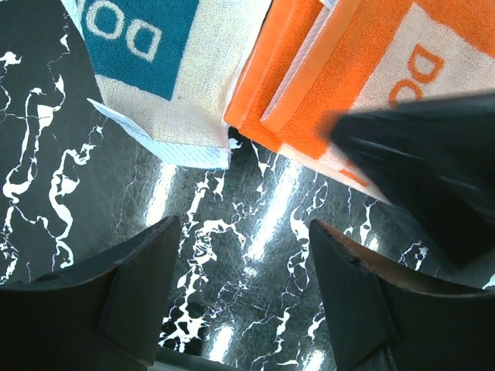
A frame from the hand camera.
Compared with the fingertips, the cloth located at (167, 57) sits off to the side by 62 millimeters left.
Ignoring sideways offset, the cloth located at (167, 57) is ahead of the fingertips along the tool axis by 144 millimeters.
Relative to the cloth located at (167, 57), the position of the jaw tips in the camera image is lower.
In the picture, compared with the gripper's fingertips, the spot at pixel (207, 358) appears lower.
